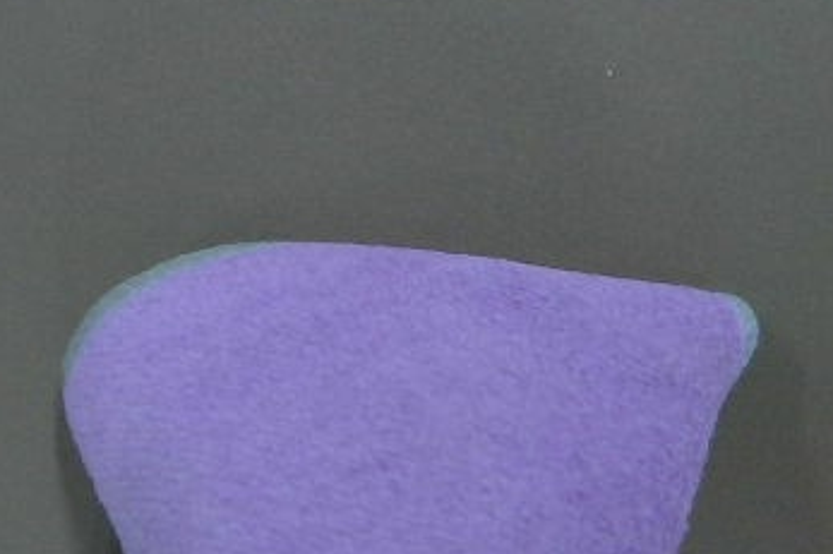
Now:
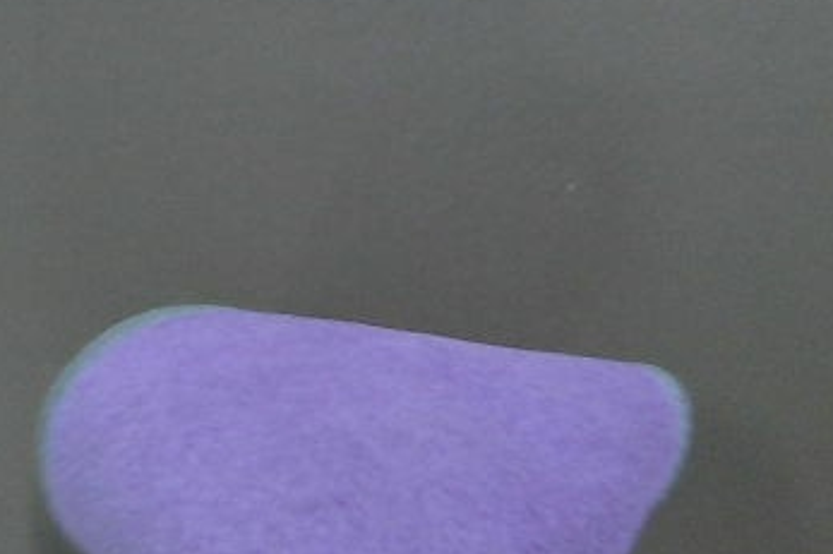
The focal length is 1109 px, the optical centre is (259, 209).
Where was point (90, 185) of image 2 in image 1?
[112, 61]
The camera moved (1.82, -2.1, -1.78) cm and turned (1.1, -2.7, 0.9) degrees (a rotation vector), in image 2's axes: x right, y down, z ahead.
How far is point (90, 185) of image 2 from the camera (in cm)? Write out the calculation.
Same point in image 1: (112, 61)
Lens distortion: small
With the camera's turn undone = (112, 61) rotated by (-1.1, 2.7, -0.9) degrees = (163, 85)
Parallax in y = 85 − 185 = -100 px
Pixels from centre = 85 − 209 = -124 px
Depth = (focal length × move down − pixels from centre × move ahead) ÷ parallax = (1109 × (-2.1) − (-124) × (-1.78)) ÷ (-100) = (-2328.9 − 220.72) ÷ (-100) = -2549.62 ÷ (-100) = 25.5 cm
